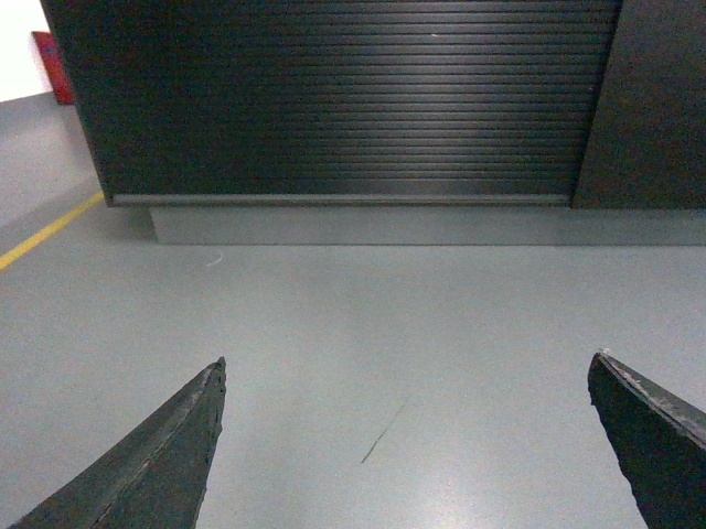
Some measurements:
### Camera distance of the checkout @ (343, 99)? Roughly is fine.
1127 millimeters

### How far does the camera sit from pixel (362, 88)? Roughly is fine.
1111 millimeters

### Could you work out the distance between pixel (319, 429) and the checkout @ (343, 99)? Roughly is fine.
800 millimeters

